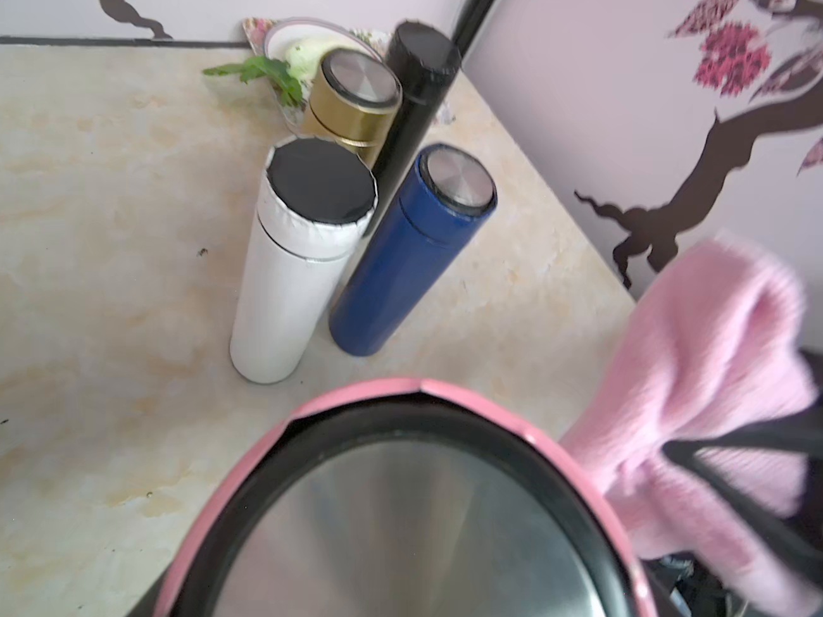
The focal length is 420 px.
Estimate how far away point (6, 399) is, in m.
0.31
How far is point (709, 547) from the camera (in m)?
0.17
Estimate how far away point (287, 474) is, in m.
0.07
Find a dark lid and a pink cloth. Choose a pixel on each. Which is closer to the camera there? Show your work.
Dark lid: pixel (320, 176), depth ≈ 23.3 cm
Pink cloth: pixel (708, 368), depth ≈ 14.0 cm
Depths: 14.0 < 23.3
Closer: pink cloth
